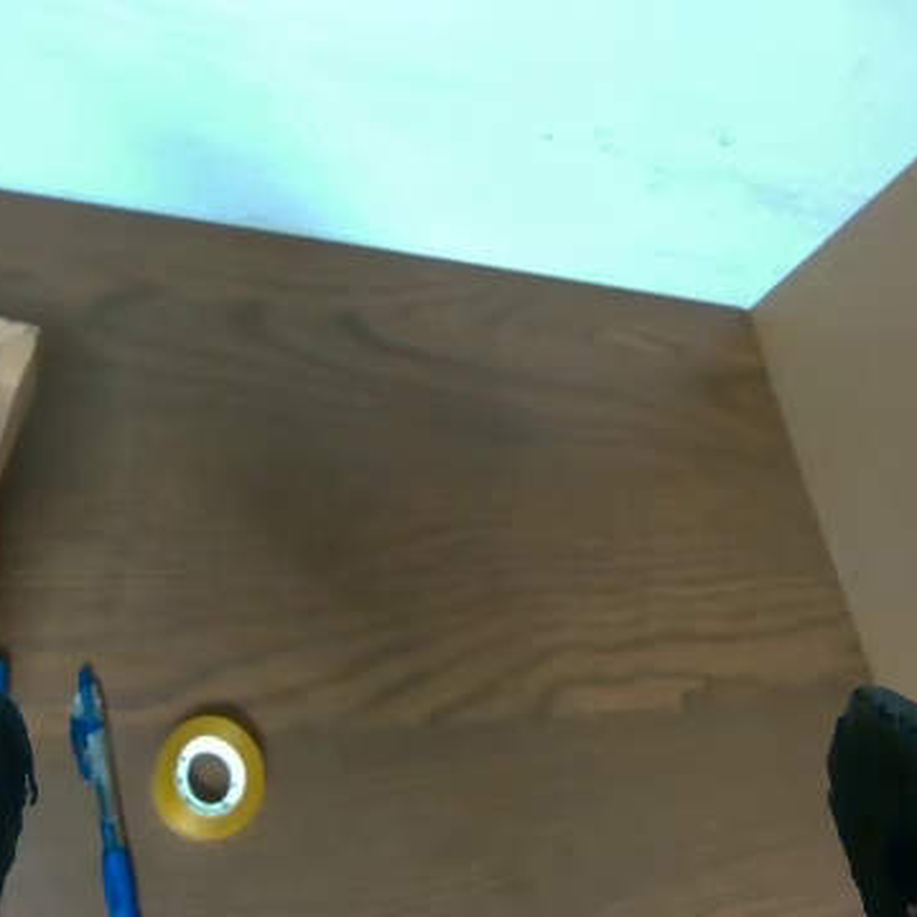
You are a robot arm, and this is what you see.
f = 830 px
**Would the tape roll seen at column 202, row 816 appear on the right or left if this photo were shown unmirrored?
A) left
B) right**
A) left

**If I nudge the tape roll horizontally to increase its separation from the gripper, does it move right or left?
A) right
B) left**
B) left

